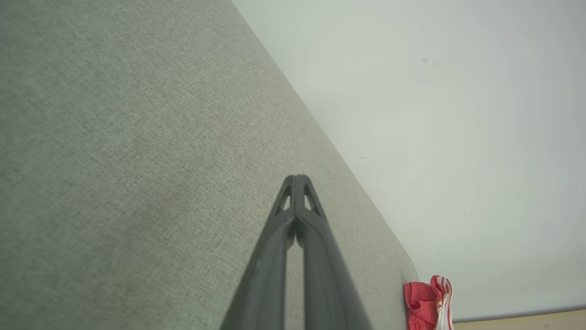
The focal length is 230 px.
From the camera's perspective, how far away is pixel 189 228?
0.490ft

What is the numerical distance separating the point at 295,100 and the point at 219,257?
27.4 centimetres

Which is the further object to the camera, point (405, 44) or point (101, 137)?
point (405, 44)

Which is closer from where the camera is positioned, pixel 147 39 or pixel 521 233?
pixel 147 39

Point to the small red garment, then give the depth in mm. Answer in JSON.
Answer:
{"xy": [428, 302], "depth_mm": 396}

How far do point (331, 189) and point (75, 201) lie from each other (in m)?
0.28

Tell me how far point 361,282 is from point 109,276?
297 mm

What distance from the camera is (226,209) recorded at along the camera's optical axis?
17.6 centimetres

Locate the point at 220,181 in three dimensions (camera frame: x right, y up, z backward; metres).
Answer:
(-0.056, -0.019, -0.180)

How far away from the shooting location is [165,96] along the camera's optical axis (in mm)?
168

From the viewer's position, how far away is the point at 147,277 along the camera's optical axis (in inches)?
4.87

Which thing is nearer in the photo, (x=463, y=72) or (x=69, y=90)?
(x=69, y=90)

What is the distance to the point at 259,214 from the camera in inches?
7.87

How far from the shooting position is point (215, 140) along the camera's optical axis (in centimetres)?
19.1

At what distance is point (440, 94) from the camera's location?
0.52 meters

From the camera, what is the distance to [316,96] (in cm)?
57.1

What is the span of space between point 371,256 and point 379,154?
13.63 inches

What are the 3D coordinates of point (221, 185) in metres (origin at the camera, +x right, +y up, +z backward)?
(-0.055, -0.022, -0.179)
